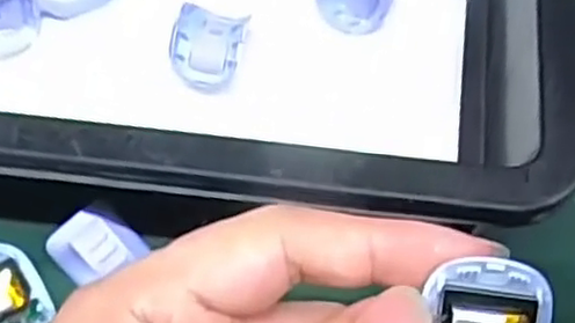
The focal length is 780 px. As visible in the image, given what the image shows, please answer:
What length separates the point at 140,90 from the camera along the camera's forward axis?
0.405m

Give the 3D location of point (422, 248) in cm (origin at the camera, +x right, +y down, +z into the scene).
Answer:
(3.2, 2.1, 18.3)

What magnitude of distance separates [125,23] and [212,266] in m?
0.245

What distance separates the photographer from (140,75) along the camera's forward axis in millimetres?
403

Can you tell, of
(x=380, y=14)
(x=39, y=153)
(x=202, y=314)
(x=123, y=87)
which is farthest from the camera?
(x=123, y=87)

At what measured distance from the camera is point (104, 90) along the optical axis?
1.340 feet

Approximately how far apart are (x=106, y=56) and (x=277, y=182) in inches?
7.77

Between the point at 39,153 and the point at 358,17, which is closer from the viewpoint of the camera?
the point at 39,153

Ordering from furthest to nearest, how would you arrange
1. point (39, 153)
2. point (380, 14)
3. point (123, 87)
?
point (123, 87) → point (380, 14) → point (39, 153)

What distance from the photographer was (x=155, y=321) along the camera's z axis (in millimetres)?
173

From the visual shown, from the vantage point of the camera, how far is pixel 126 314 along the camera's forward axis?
0.172 m

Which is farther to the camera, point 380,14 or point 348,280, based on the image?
point 380,14

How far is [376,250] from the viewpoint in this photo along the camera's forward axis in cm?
18.4

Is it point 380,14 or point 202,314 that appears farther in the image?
point 380,14

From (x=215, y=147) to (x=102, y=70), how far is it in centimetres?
18.4

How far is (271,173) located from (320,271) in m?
0.062

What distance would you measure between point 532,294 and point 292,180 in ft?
0.285

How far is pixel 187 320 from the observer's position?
17.5 centimetres

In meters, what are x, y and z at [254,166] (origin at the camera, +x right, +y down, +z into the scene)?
(-0.010, 0.001, 0.242)

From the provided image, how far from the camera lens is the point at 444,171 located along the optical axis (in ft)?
0.795

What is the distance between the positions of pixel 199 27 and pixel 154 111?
8.5 centimetres

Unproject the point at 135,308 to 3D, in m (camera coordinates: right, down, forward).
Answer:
(-0.034, 0.033, 0.173)

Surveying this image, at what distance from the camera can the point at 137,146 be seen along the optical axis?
0.244 m
